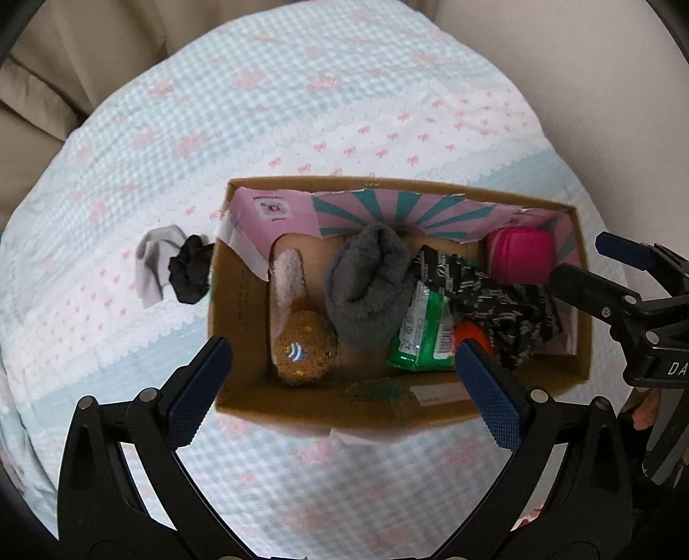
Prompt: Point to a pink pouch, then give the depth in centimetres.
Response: (519,254), 21.7 cm

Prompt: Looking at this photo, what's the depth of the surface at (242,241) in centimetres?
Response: About 20.9 cm.

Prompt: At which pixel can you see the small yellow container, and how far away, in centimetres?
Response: I can't tell, because I don't see any small yellow container.

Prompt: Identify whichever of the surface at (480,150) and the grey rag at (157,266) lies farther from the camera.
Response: That would be the surface at (480,150).

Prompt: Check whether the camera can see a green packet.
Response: yep

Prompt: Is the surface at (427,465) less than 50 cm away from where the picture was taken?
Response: yep

